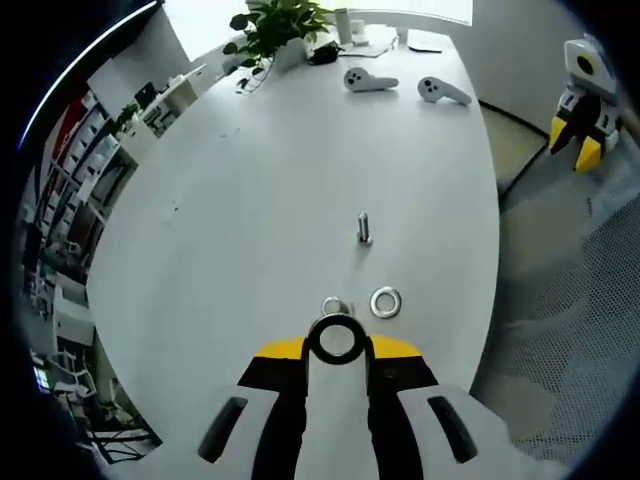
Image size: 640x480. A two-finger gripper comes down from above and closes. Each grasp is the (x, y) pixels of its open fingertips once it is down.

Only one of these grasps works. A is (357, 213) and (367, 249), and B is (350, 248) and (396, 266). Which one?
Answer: A

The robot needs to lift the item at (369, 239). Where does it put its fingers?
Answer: [[346, 228], [382, 231]]

